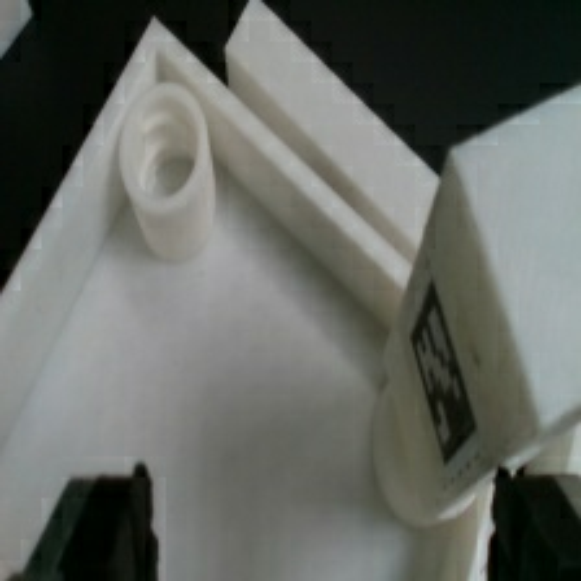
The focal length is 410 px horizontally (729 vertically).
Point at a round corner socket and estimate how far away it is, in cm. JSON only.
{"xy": [164, 146], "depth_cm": 16.9}
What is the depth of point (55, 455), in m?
0.152
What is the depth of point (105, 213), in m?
0.166
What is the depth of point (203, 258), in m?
0.173
